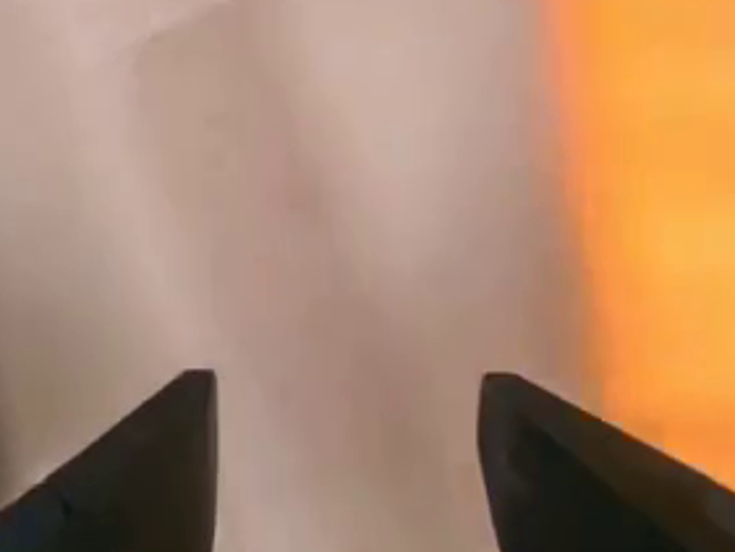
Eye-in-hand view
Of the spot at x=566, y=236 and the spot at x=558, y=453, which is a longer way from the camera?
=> the spot at x=566, y=236
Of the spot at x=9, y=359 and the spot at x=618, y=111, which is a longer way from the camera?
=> the spot at x=9, y=359
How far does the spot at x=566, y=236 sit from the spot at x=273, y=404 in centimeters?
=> 6.4 cm
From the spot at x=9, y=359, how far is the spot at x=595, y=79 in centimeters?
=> 13.2 cm
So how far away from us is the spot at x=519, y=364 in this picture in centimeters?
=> 15.8 cm
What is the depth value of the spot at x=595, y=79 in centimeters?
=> 15.3 cm
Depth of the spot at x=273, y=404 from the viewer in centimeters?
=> 16.8 cm
